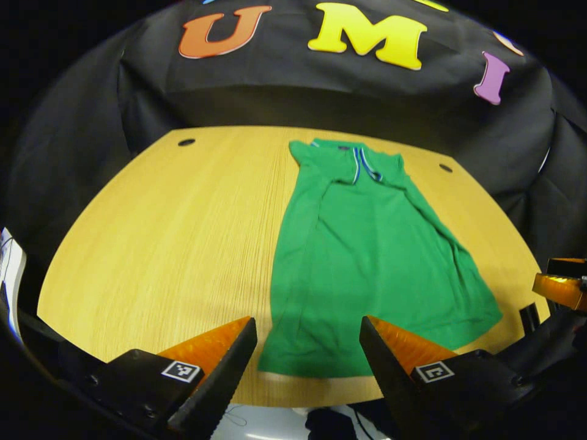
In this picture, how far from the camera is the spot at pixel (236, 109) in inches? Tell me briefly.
The spot at pixel (236, 109) sits about 19.0 in away.

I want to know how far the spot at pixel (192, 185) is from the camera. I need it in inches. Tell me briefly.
12.0 in from the camera.

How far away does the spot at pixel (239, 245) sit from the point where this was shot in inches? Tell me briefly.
9.1 in from the camera.

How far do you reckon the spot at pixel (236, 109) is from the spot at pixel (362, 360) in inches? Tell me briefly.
It comes to 27.1 in.

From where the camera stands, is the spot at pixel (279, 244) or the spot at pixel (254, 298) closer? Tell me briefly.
The nearer one is the spot at pixel (254, 298).

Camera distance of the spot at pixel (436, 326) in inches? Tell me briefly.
Maybe 6.1 in.

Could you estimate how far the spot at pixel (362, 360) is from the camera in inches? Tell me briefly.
Its depth is about 5.4 in.

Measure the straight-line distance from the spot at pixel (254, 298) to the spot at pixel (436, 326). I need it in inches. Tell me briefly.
I'd say 8.8 in.

